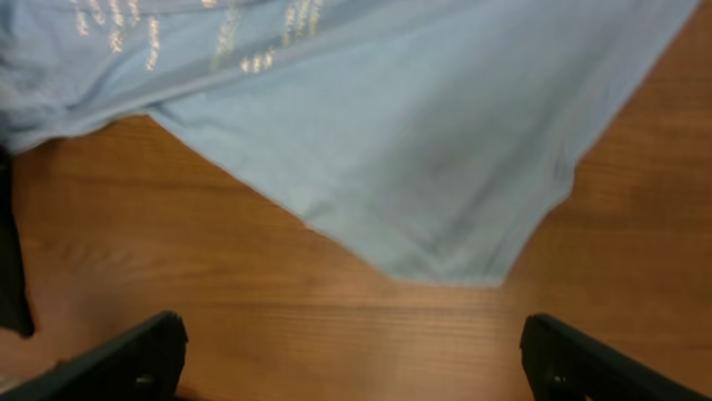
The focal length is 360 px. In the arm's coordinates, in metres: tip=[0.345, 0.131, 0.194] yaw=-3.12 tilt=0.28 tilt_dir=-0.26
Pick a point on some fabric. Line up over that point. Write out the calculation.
Fabric: at (406, 115)
Going straight down, the gripper lands at: (423, 156)
Offset right in the image ≈ -0.015 m
Offset up in the image ≈ 0.031 m
Image right, in the arm's axes = (cos(yaw), sin(yaw)) = (cos(-3.12), sin(-3.12)) = (-1.000, -0.022)
Image up, in the arm's axes = (-sin(yaw), cos(yaw)) = (0.022, -1.000)
Move = offset right × image right + offset up × image up = -0.015 × (-1.000, -0.022) + 0.031 × (0.022, -1.000) = (0.016, -0.031) m
New position = tip + move = (0.345, 0.131) + (0.016, -0.031) = (0.361, 0.100) m
Distance to move = √(0.016² + (-0.031)²) = 0.035 m
Already lined up (within 0.02 m)? 0.035 ≥ 0.02, so no
